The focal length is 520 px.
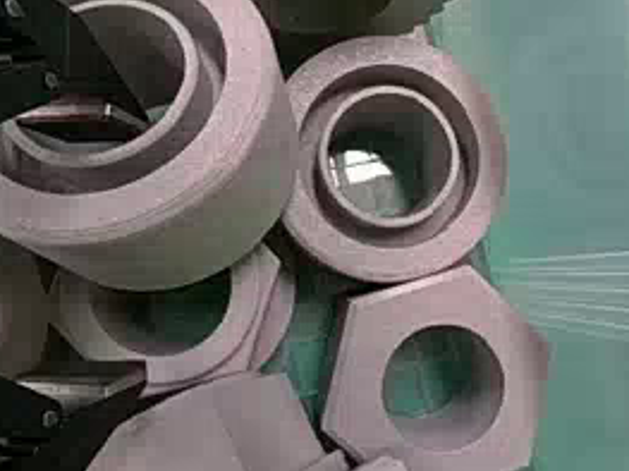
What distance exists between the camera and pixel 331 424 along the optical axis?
0.19 meters

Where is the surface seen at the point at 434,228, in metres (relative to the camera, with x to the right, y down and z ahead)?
(0.049, -0.003, 0.207)

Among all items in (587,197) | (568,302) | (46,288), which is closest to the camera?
(587,197)

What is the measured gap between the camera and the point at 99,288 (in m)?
0.20

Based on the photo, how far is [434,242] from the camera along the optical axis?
0.20 meters

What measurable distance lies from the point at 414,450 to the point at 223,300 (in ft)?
0.36

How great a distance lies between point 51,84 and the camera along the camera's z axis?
0.393ft

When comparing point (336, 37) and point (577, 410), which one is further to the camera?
point (336, 37)

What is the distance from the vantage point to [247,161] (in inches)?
5.64

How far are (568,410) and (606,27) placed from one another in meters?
0.15

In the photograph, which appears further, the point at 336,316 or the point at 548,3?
the point at 336,316

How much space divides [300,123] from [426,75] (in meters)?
0.05

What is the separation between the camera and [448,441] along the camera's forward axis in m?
0.20

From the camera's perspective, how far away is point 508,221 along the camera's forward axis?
0.22 m

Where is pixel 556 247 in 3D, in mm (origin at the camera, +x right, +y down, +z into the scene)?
(92, 5, 189)

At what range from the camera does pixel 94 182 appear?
147mm

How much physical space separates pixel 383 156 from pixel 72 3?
0.480ft
